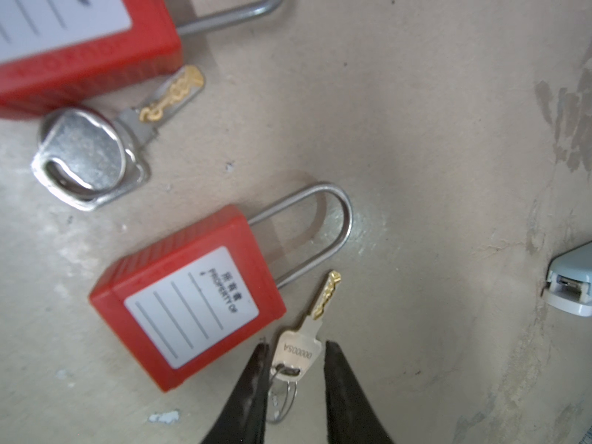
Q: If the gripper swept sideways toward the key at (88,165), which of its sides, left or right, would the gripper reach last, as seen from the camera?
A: left
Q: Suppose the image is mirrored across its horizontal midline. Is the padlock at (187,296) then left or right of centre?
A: left
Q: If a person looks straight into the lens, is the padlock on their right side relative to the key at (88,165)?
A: no
